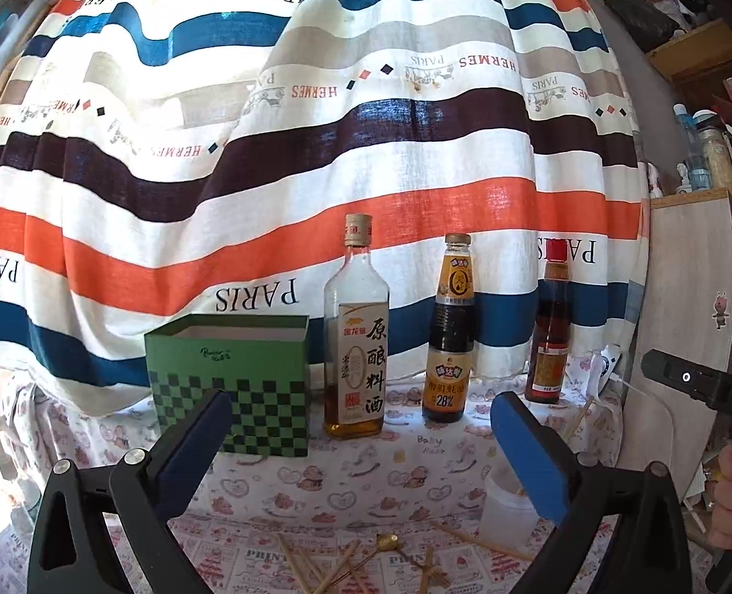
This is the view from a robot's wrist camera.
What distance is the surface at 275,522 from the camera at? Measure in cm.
30.7 cm.

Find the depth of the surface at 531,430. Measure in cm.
7.6 cm.

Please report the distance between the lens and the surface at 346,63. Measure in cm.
34.7 cm.

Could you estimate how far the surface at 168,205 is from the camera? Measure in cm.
35.4 cm.

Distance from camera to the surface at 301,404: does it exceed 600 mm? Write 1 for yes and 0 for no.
0

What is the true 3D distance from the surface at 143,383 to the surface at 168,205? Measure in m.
0.251 m.

